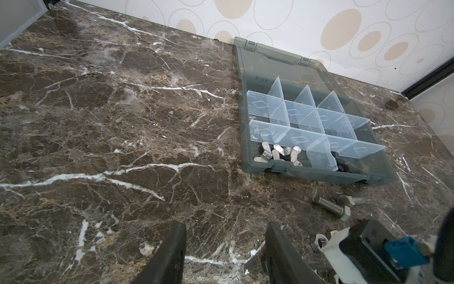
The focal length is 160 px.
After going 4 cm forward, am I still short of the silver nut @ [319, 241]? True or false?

true

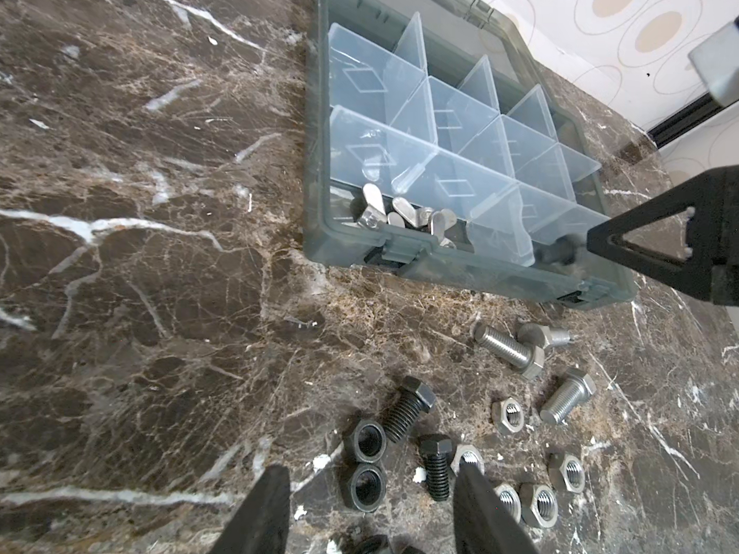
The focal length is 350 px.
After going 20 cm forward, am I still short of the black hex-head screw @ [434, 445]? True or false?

false

